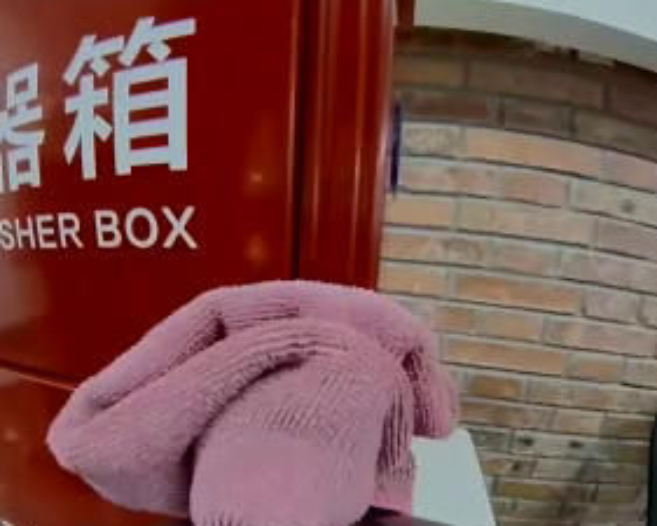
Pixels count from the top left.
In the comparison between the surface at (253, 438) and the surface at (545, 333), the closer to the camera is the surface at (253, 438).
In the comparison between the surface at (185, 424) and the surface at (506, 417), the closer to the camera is the surface at (185, 424).
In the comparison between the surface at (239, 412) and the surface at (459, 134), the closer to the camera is the surface at (239, 412).
